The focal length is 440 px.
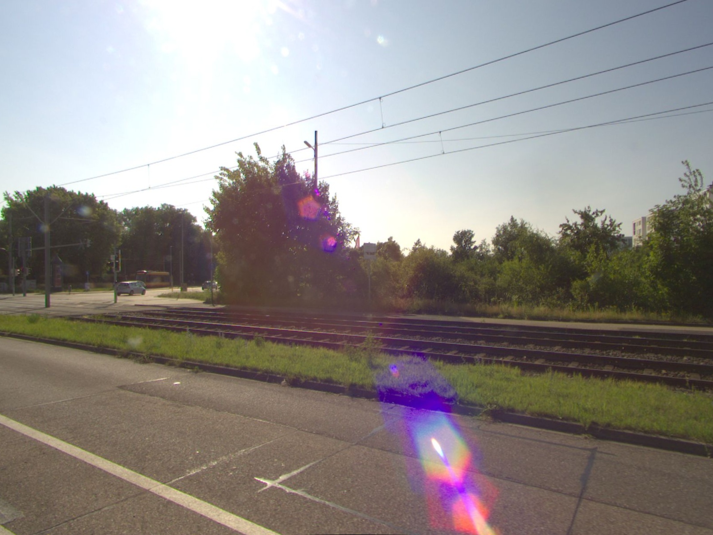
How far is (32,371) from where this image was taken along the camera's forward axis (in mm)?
7312

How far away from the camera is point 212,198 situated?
34265 millimetres

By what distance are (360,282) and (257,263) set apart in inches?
367

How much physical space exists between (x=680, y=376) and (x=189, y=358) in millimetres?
8972

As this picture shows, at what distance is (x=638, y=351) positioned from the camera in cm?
1010

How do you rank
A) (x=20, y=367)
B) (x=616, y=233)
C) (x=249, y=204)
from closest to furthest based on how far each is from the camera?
(x=20, y=367)
(x=249, y=204)
(x=616, y=233)

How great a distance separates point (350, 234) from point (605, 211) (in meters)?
22.3

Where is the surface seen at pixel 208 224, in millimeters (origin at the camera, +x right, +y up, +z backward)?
(-11364, 3212, -33664)

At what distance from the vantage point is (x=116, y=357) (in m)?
9.07

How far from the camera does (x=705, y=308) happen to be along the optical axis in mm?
16781

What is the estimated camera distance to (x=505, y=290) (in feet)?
72.6

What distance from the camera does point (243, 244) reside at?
31.1 metres

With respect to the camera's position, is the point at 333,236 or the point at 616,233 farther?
the point at 616,233

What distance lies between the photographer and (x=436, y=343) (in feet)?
36.0

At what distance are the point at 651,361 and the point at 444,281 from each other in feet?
50.1

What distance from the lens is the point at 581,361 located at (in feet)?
29.5

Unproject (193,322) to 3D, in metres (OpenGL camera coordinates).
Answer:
(-6.47, -2.10, -17.30)

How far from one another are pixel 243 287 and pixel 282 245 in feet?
16.1

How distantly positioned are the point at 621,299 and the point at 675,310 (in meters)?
3.88

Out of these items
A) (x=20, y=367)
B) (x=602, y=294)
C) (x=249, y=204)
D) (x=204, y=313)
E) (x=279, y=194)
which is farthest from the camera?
(x=249, y=204)

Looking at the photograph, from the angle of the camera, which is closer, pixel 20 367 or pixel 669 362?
pixel 20 367

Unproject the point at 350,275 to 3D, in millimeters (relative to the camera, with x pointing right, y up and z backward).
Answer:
(-436, -516, -27978)

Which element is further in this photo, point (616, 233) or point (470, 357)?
point (616, 233)
